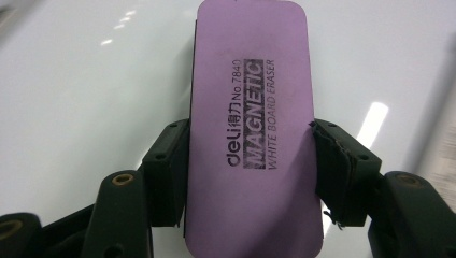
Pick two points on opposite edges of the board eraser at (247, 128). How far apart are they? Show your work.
Physical size ≈ 4.2 cm
Edges: (190, 128), (310, 128)
Size in pixels = 310 - 190 = 120 px
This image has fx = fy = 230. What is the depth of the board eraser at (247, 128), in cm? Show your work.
Distance from the camera = focal length · physical size / size in pixels = 230 · 4.2 / 120 = 8.1 cm
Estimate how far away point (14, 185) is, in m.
0.119
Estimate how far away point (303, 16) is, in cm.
9.2
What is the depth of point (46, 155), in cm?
12.2
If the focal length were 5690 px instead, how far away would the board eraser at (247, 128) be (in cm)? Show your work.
Distance from the camera = focal length · physical size / size in pixels = 5690 · 4.2 / 120 = 199.2 cm
